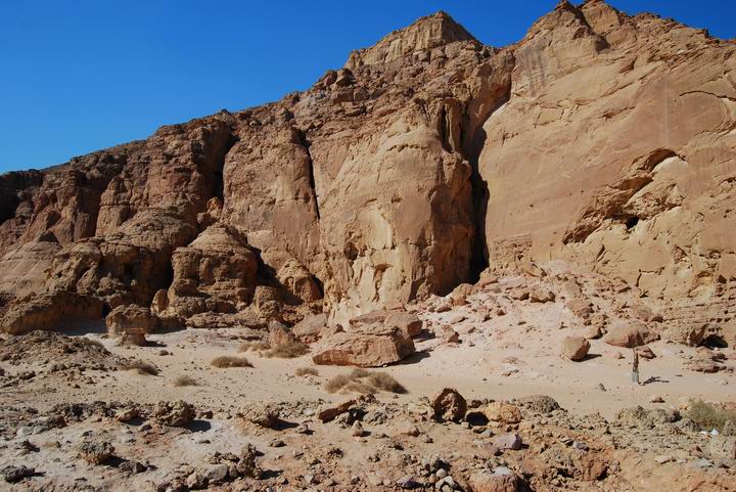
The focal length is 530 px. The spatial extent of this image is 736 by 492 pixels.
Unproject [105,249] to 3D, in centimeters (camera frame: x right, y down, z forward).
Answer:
(-1450, 17, 2925)

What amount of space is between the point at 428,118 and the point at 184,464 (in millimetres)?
20923

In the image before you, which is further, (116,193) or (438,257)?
(116,193)

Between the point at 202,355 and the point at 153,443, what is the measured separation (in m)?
11.9

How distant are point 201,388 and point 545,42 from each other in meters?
20.3

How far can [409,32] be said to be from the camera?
46.1 m

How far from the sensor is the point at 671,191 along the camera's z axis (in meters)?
17.0

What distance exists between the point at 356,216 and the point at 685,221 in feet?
43.8

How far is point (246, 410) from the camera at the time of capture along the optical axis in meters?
8.28

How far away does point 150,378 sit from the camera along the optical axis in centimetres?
1293

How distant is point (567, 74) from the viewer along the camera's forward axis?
863 inches

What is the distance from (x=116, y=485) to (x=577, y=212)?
56.9 feet

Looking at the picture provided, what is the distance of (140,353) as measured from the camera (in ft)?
59.6

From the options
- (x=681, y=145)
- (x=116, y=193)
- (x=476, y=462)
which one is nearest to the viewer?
(x=476, y=462)

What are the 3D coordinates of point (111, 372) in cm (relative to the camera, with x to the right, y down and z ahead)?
(-639, 316, 1320)

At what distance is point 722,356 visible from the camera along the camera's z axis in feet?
43.5

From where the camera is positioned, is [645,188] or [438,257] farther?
[438,257]

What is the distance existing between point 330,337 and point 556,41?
16.0 meters

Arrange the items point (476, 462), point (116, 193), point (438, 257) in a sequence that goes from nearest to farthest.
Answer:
point (476, 462), point (438, 257), point (116, 193)

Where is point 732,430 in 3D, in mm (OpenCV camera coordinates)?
(5246, 2649, 7613)

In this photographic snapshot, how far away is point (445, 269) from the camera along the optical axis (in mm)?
22328

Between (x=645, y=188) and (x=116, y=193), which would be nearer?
(x=645, y=188)

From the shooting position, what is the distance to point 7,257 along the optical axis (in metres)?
36.1
